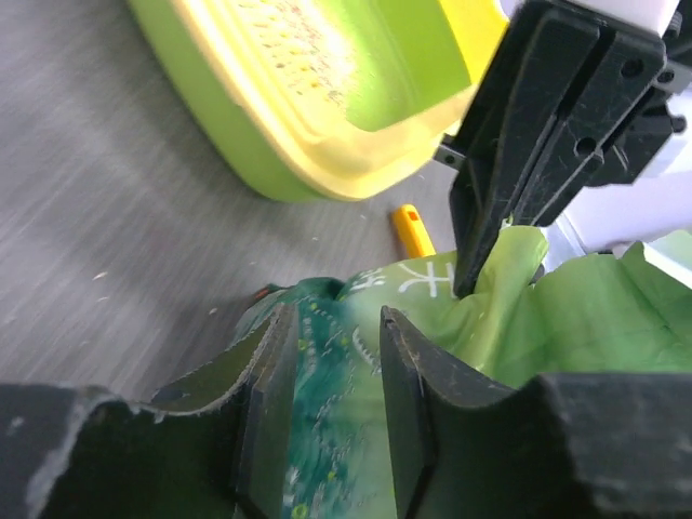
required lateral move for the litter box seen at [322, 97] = left
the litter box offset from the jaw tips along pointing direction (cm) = 18
